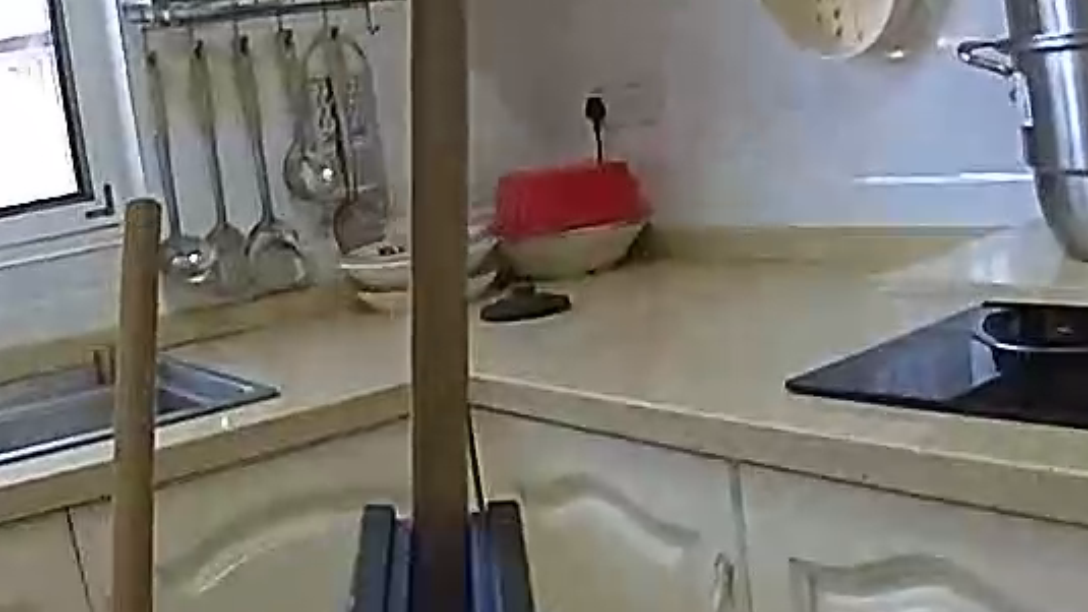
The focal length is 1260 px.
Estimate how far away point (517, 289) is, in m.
1.612
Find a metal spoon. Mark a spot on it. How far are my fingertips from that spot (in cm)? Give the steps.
Where the fingertips would meet: at (447, 576), depth ≈ 12.9 cm
Metal spoon: at (222, 240), depth ≈ 174.2 cm
Forward = object depth − fingertip depth = 174.2 − 12.9 = 161.3 cm
Right of the fingertips ≈ -30.0 cm
Down from the fingertips ≈ -2.1 cm
Total distance = √(forward² + right² + down²) = √(161.3² + (-30.0)² + (-2.1)²) = 164.1 cm
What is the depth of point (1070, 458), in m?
0.699
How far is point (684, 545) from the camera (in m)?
1.031
